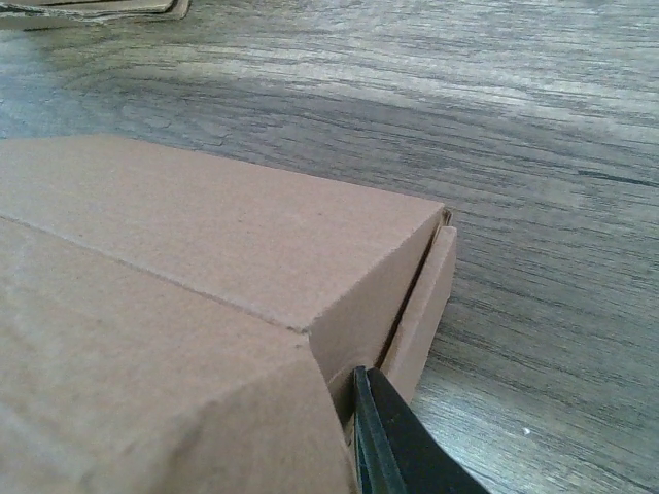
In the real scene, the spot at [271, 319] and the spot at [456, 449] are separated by 0.127 m, point to point.
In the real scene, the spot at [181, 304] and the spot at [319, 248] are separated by 0.037 m, point to point.
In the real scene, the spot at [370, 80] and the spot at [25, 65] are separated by 0.296 m, point to point.
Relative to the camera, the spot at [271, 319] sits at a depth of 0.065 m.
